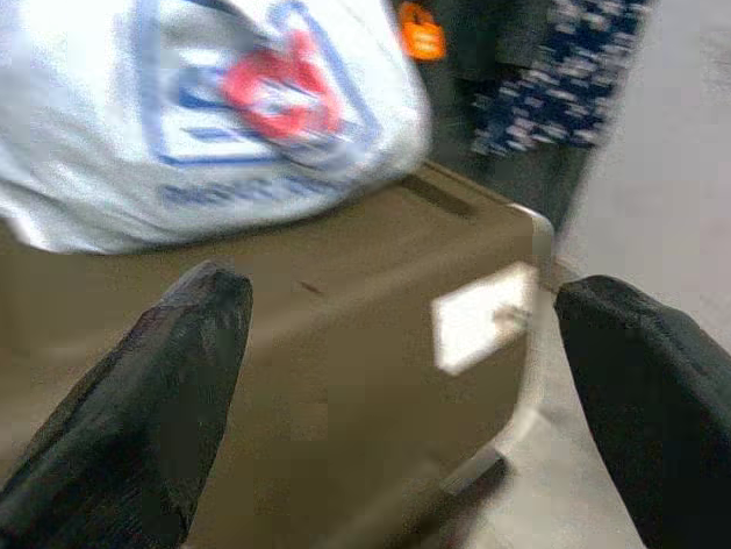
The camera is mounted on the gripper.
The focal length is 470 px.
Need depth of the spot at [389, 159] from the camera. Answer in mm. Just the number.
371
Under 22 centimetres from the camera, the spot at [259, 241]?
no
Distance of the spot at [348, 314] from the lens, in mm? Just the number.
267
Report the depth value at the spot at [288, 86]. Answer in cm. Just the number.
28.3
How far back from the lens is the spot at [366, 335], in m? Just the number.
0.279
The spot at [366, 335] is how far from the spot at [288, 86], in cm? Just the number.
15.6
